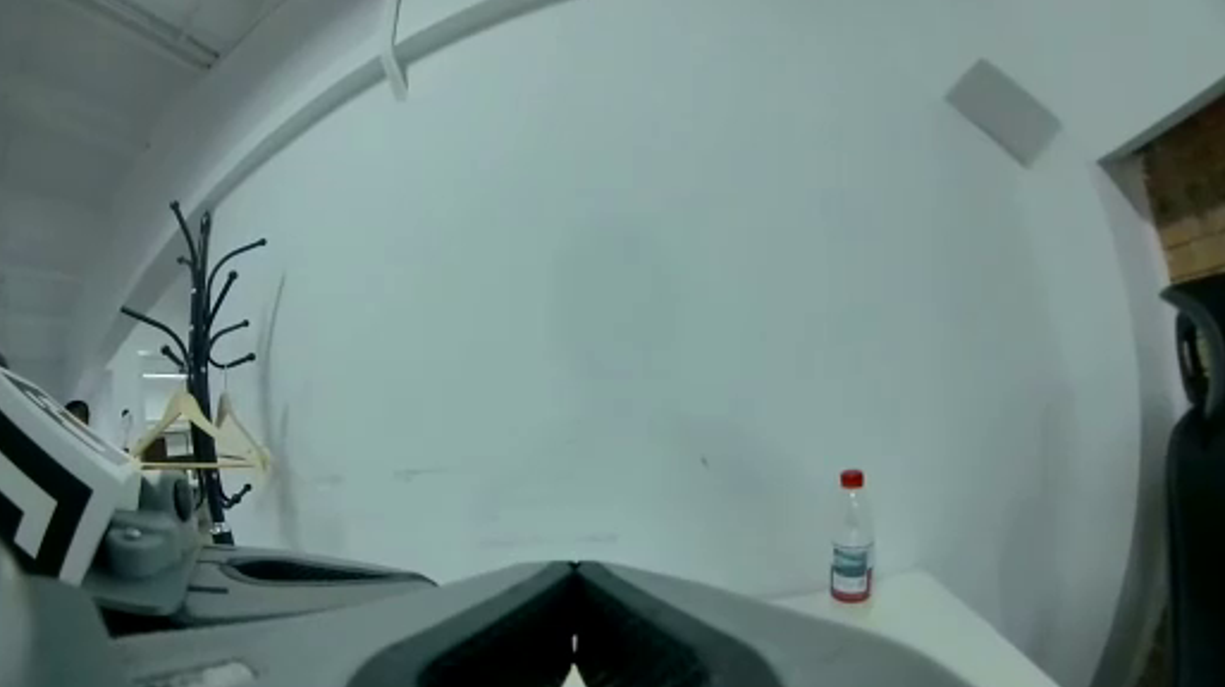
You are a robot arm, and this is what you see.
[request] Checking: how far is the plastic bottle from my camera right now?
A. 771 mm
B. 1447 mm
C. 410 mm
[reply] C
